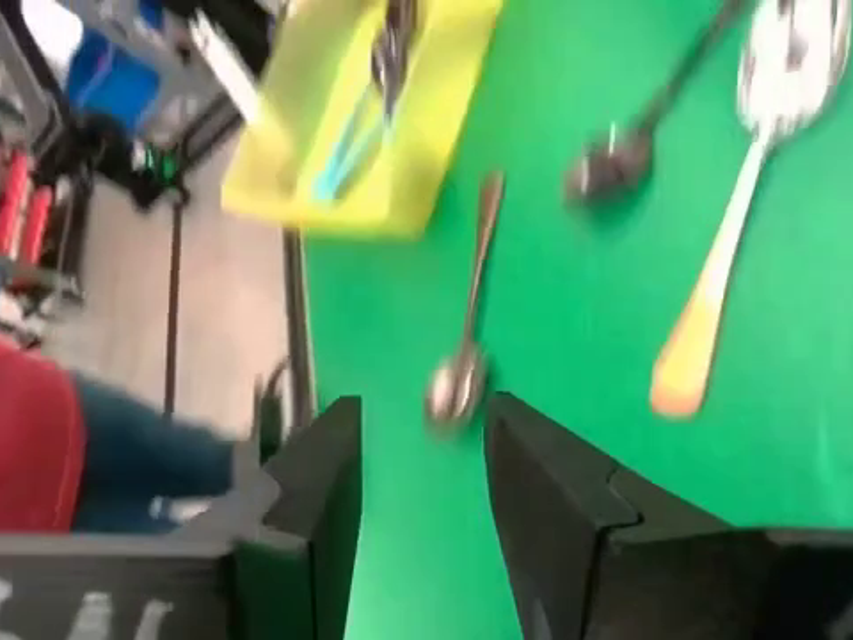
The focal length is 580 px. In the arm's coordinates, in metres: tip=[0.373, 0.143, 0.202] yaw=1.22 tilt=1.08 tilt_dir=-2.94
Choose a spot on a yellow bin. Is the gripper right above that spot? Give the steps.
Yellow bin: pixel (363, 109)
Going straight down, the gripper lands at: (720, 531)
Offset right in the picture: about -0.173 m
Offset up in the picture: about 0.357 m
Picture right, in the arm's axes = (cos(yaw), sin(yaw)) = (cos(1.22), sin(1.22)) = (0.344, 0.939)
Picture up, in the arm's axes = (-sin(yaw), cos(yaw)) = (-0.939, 0.344)
Move = offset right * picture right + offset up * picture up = -0.173 * (0.344, 0.939) + 0.357 * (-0.939, 0.344) = (-0.395, -0.040) m
Goal = tip + move = (0.373, 0.143) + (-0.395, -0.040) = (-0.022, 0.103) m
Length of the move = sqrt((-0.395)^2 + (-0.040)^2) = 0.397 m
Lined up (within 0.02 m)? 0.397 >= 0.02, so no
